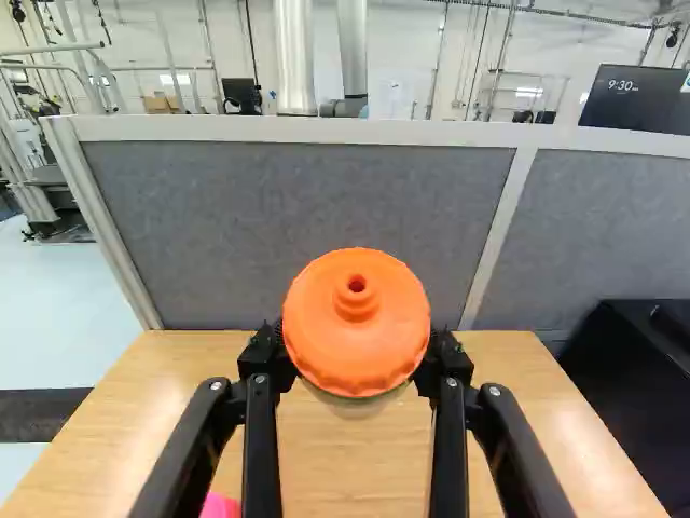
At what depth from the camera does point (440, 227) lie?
578 millimetres

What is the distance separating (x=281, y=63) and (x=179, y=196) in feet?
2.413

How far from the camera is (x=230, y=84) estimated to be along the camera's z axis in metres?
4.700

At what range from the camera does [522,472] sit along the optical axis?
8.7 centimetres

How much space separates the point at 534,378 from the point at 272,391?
2.276 ft

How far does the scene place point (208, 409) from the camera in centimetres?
10.7

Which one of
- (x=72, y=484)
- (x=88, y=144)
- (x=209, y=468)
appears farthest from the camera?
(x=88, y=144)

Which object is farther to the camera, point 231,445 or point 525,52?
point 525,52

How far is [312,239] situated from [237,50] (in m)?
6.050

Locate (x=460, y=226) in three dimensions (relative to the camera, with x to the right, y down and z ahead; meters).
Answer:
(0.242, -0.100, 0.577)

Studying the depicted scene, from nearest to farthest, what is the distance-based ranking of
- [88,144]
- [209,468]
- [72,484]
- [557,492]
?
[557,492]
[209,468]
[72,484]
[88,144]

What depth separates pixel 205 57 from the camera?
4.653 metres

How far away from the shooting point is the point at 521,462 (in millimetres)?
90

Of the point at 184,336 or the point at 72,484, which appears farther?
the point at 184,336

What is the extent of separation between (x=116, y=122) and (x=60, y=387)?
161.9 cm

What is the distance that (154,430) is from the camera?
1.577ft

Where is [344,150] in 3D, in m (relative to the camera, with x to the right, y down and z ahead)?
(-0.017, -0.228, 0.486)

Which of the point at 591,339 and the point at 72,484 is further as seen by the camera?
the point at 591,339

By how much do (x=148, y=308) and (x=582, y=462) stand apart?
39.44 inches

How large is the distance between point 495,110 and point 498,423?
21.726 feet

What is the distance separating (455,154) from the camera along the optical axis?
0.496 m

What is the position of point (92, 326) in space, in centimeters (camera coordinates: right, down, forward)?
(-170.3, 36.5, 163.6)

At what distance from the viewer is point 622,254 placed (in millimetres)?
624
